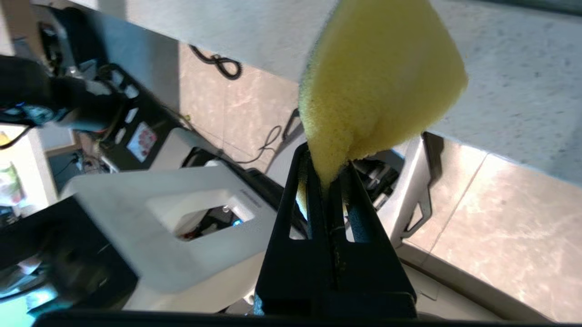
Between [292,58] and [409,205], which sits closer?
[292,58]

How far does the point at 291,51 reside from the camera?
311 mm

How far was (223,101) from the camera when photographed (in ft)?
5.62

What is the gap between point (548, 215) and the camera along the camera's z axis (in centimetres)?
100.5

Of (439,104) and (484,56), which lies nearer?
(439,104)

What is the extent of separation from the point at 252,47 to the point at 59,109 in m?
0.33

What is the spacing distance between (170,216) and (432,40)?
33.0cm

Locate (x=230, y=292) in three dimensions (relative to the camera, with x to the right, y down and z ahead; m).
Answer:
(-0.071, 0.142, 0.329)

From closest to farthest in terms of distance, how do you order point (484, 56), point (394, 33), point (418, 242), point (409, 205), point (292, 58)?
point (394, 33) < point (484, 56) < point (292, 58) < point (409, 205) < point (418, 242)

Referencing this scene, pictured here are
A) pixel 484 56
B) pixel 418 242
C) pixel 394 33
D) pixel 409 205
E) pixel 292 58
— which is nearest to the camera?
pixel 394 33

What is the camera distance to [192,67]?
1758mm

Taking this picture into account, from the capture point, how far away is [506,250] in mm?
1110

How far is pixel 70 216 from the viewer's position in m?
0.23

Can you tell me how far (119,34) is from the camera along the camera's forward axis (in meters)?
2.03

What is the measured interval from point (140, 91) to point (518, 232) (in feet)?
4.22

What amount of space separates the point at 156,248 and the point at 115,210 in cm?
4.9

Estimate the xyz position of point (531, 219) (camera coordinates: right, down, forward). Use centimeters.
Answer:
(84.6, 18.6, 103.5)

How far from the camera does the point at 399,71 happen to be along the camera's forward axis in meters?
0.10

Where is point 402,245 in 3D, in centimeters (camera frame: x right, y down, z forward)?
(49.5, 36.2, 134.0)

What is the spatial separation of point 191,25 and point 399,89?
364mm

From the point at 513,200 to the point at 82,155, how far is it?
385.3 centimetres

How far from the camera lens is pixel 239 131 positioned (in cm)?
172.0

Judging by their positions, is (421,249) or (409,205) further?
(421,249)
